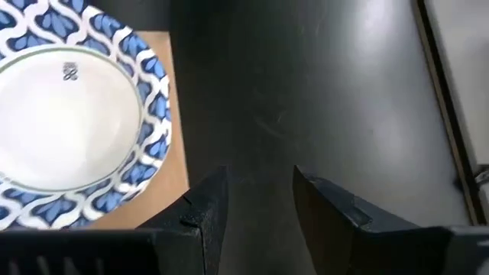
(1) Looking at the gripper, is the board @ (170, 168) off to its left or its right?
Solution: left
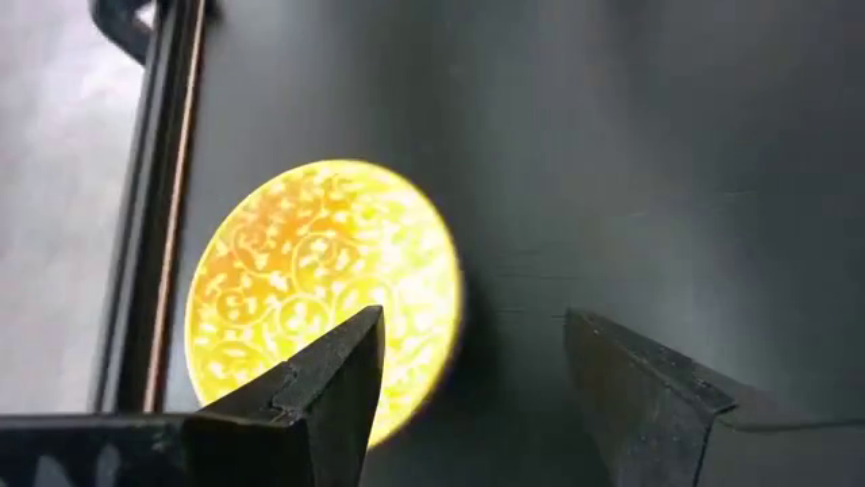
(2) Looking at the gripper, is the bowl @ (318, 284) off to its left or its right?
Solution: left
